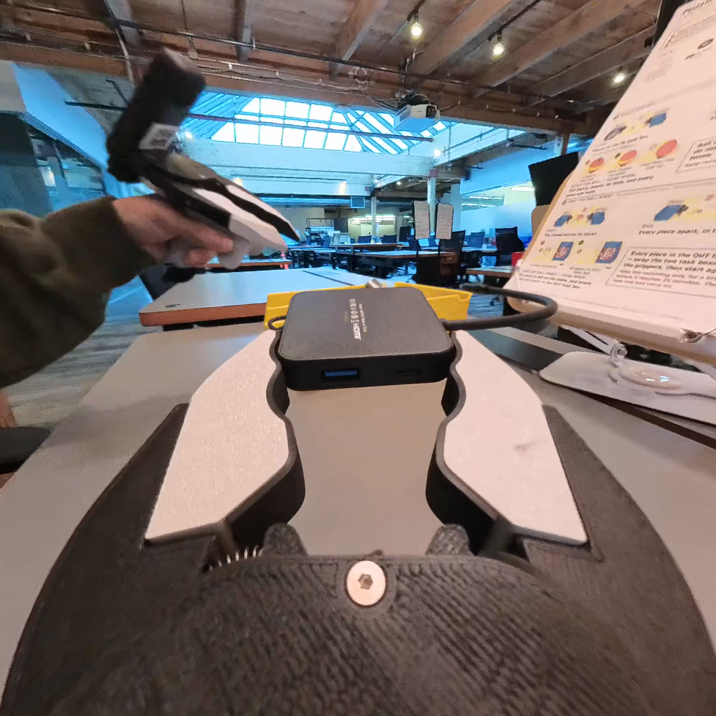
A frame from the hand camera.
[INFO] sensor-to-surface at (123, 321) distance: 4210 mm
[INFO] shallower of the surface at (470, 507) and the surface at (294, 332): the surface at (470, 507)
[INFO] the surface at (120, 10)–the surface at (123, 321) distance: 3209 mm
[INFO] distance from camera to the surface at (98, 284): 336 mm
[INFO] the surface at (546, 36) minus the surface at (209, 350) depth: 3530 mm
[INFO] camera-to-surface at (120, 10) distance: 3310 mm
